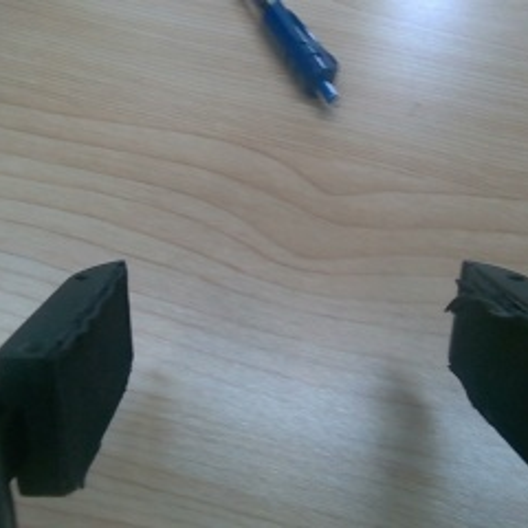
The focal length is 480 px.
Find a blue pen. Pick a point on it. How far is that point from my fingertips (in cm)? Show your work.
Where the fingertips would meet: pixel (287, 291), depth ≈ 11.2 cm
Blue pen: pixel (313, 64), depth ≈ 16.7 cm
Forward = object depth − fingertip depth = 16.7 − 11.2 = 5.5 cm
Right of the fingertips ≈ 1.3 cm
Down from the fingertips ≈ -7.6 cm
Total distance = √(forward² + right² + down²) = √(5.5² + 1.3² + (-7.6)²) = 9.5 cm
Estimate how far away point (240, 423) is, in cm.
11.1
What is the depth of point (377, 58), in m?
0.184
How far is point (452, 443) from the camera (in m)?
0.110
